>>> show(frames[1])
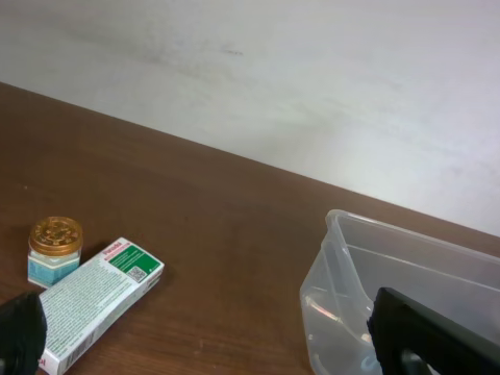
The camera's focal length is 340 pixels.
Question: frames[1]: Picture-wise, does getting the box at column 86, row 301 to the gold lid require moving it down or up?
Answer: up

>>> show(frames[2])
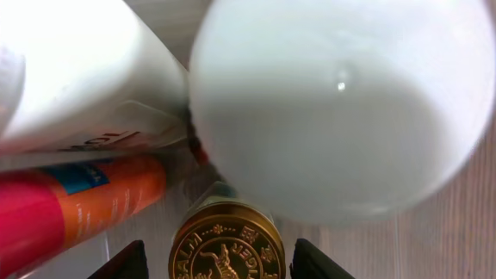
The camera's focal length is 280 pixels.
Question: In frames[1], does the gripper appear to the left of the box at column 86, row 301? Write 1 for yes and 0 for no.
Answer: 0

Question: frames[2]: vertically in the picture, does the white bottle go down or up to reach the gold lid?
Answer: down

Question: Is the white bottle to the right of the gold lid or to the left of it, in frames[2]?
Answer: left

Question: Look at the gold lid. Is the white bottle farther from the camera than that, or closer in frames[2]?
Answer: closer

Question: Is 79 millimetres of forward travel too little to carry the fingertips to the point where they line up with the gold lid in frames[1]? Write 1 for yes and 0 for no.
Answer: 1

